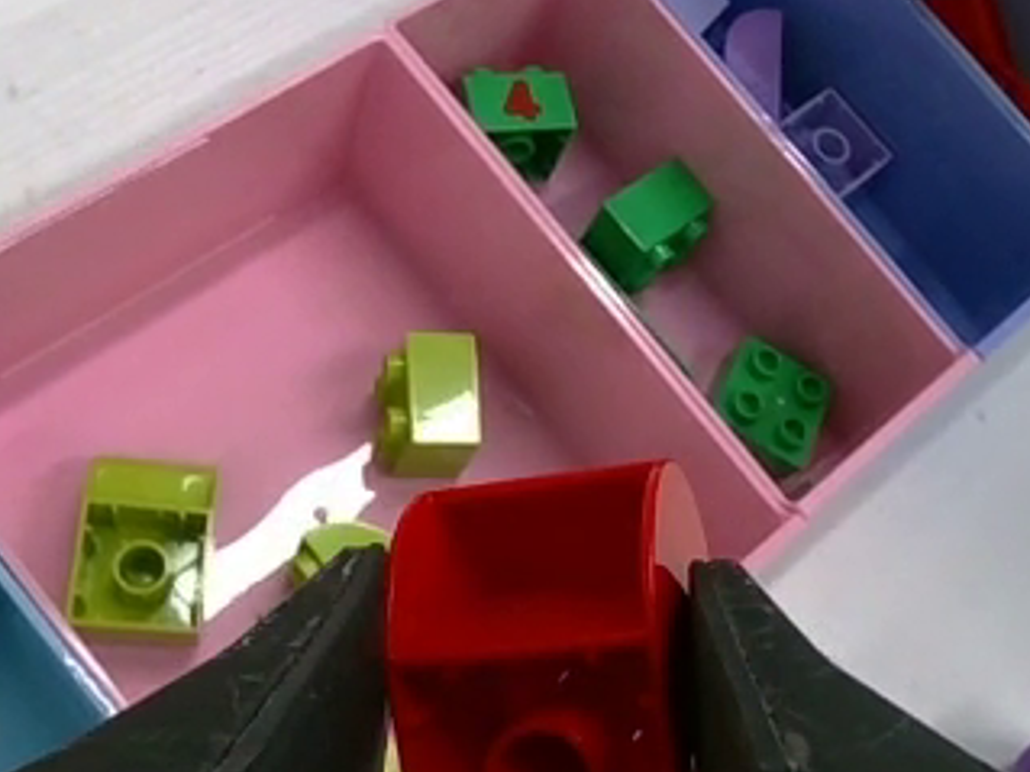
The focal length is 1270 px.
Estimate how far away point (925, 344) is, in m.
0.349
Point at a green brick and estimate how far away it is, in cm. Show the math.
Position in the image: (647, 230)
Edges: (623, 188), (677, 260)
Size in the image = √((677 − 623)² + (260 − 188)²) = 90 px
Actual size ≈ 2.7 cm
Distance = focal length × actual size ÷ size in the image = 1270 × 2.7 ÷ 90 = 38.1 cm
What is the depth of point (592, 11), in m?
0.370
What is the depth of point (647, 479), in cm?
14.5
